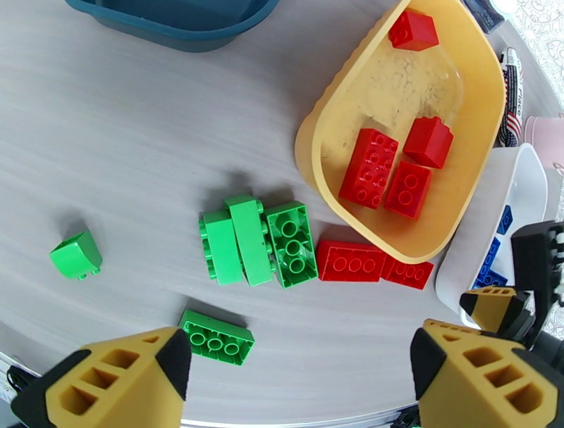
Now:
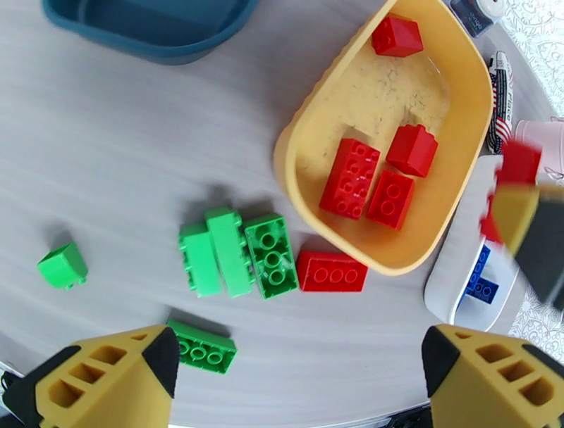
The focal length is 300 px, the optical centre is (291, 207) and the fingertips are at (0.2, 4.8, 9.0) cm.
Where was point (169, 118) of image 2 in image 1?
[190, 105]
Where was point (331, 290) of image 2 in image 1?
[350, 279]
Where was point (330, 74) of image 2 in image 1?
[353, 64]
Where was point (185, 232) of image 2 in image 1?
[206, 219]
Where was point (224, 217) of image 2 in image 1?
[247, 203]
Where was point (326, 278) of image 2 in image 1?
[345, 267]
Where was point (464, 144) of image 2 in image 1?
[478, 137]
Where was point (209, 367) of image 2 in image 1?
[225, 358]
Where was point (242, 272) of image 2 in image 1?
[263, 260]
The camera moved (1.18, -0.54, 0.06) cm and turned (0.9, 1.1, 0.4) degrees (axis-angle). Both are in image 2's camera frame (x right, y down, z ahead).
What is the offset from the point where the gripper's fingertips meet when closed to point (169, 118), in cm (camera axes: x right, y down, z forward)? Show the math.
Same point in image 1: (190, 105)
Lens distortion: too large to triangulate
Depth ≈ 20.3 cm
Right of the camera ≈ -9.2 cm
Down from the camera ≈ -6.7 cm
From the fingertips = (right, down, depth) − fingertips = (-9.2, -6.7, 20.3) − (0.2, 4.8, 9.0) = (-9.4, -11.5, 11.3) cm
Between the fingers? no
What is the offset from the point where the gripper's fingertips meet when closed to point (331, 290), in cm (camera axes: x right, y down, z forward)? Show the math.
Same point in image 1: (350, 279)
Lens distortion: small
Without the rotation = (350, 279) rotated by (-0.9, -1.1, -0.4) degrees = (345, 283)
Parallax in x = 345 − 331 = 14 px
Pixels from centre = 345 − 291 = 54 px
Depth = (focal length × move right − pixels from centre × move ahead) / parallax = (300 × 1.18 − 54 × 0.06) / 14 = (354 − 3.24) / 14 = 350.76 / 14 = 25.1 cm
Right of the camera ≈ 3.5 cm
Down from the camera ≈ 7.2 cm
From the fingertips = (right, down, depth) − fingertips = (3.5, 7.2, 25.1) − (0.2, 4.8, 9.0) = (3.3, 2.4, 16.1) cm
Between the fingers? no
